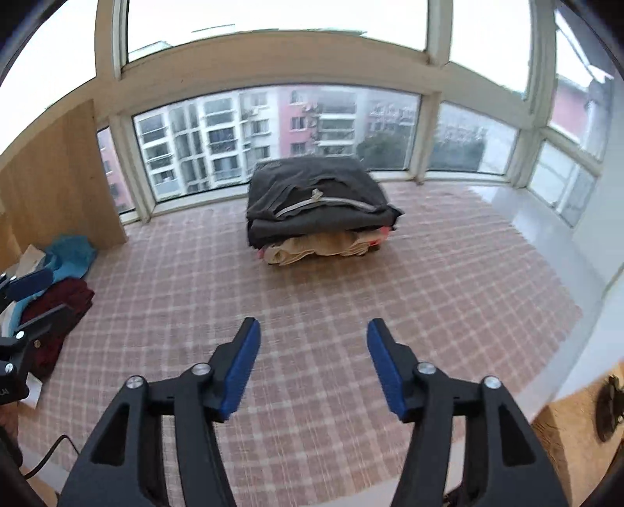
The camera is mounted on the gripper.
**The spot at (154, 149) and the spot at (198, 92): which is further from the camera?**
the spot at (154, 149)

**The spot at (268, 396) and the spot at (445, 389): which is further from the camera?**
the spot at (268, 396)

**Please tell me the depth of the spot at (222, 187) as seen from the camera. Round it.**
about 70 cm

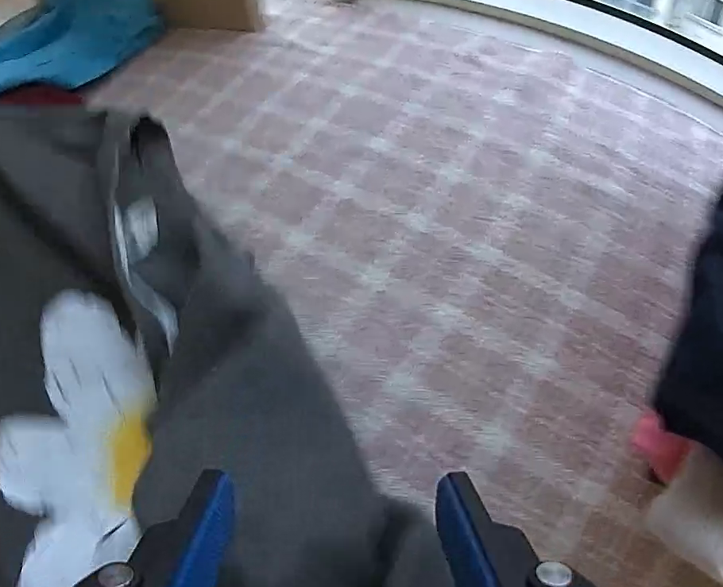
**The spot at (91, 65) and the spot at (534, 40): which is further from the camera?**
the spot at (91, 65)

**The spot at (156, 551) and the spot at (548, 283): which is further from the camera?**
the spot at (548, 283)

**Please tell me the depth of the spot at (356, 38) as seen from the camera. Round it.**
about 36 cm

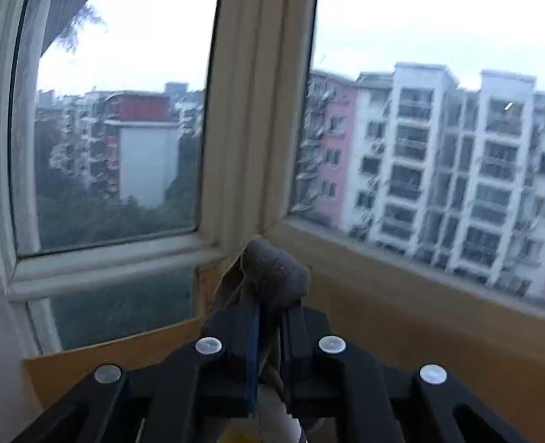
**The spot at (373, 440) and the spot at (358, 233): which is further from the camera?**
the spot at (358, 233)

**The spot at (303, 153) and the spot at (208, 389): which is further from the camera?**
the spot at (303, 153)

**Please tell me the depth of the spot at (83, 409) as seen from the camera. Round it.**
about 5 cm

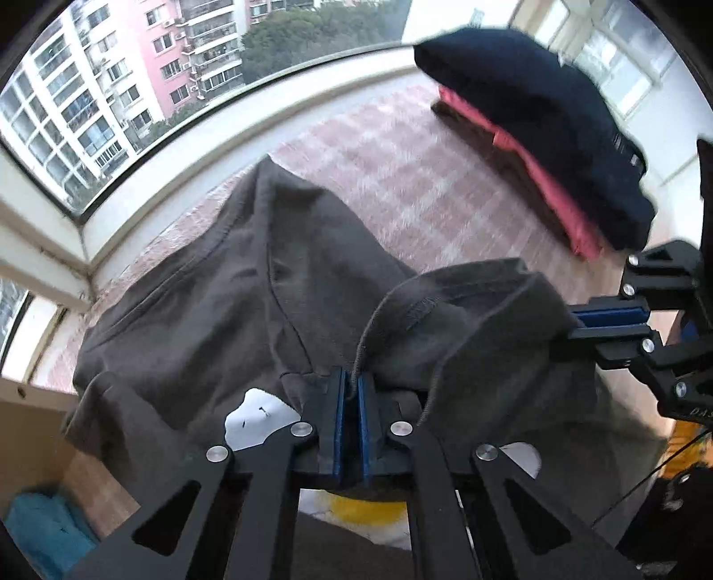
**The spot at (243, 217) and the spot at (579, 287): which is further from the camera?**
the spot at (579, 287)

**The spot at (306, 289) and the spot at (530, 215): which is further from the camera?**
the spot at (530, 215)

**Please tell me the depth of the spot at (452, 87) as seen from the camera. Round it.**
about 16 cm

